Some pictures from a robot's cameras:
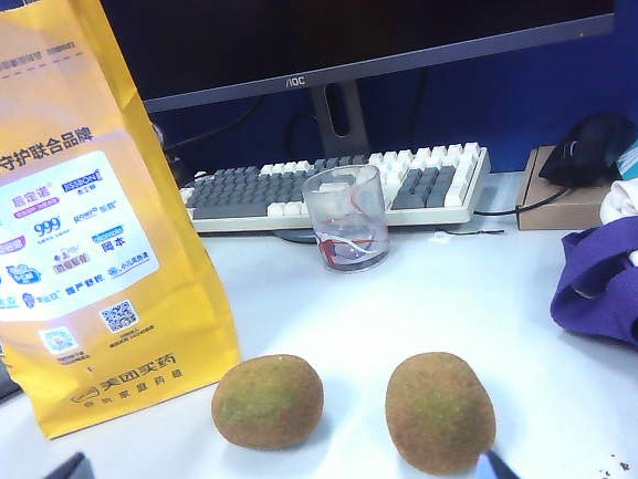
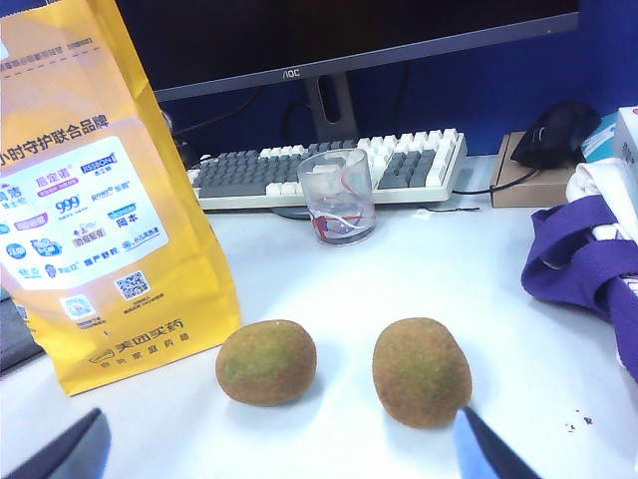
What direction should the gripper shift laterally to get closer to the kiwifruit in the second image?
Right.
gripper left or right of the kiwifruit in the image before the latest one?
Left.
